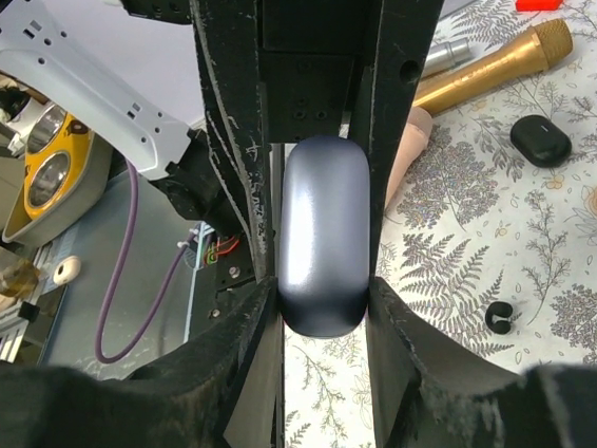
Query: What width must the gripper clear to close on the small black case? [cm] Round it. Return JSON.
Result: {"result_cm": 4}
